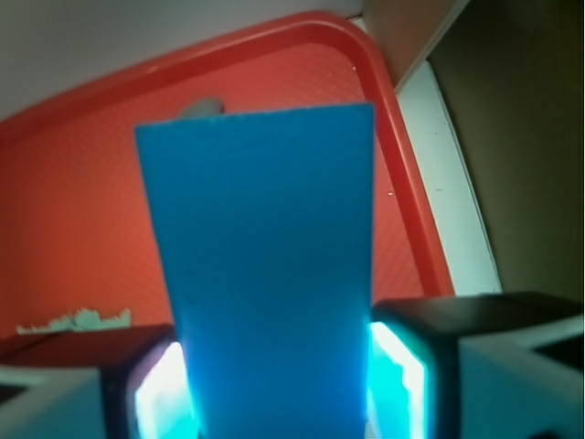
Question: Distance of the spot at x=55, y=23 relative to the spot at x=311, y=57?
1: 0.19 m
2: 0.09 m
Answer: 1

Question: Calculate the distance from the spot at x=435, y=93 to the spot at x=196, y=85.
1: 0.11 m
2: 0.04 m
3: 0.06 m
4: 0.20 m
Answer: 4

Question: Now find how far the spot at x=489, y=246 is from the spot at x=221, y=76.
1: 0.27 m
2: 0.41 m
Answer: 1

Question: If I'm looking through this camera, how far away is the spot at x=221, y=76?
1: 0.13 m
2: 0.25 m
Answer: 2

